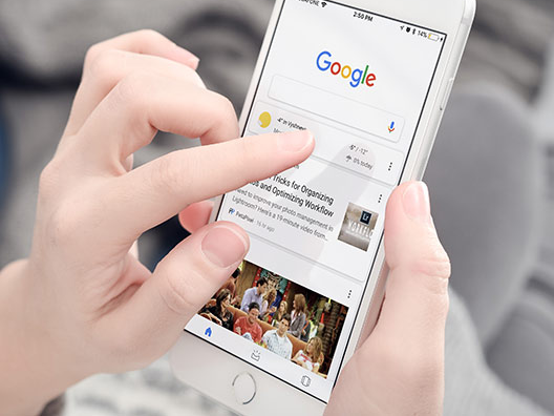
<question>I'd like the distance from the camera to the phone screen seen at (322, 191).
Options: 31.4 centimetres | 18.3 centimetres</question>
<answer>31.4 centimetres</answer>
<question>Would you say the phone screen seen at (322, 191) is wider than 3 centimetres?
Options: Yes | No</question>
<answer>Yes</answer>
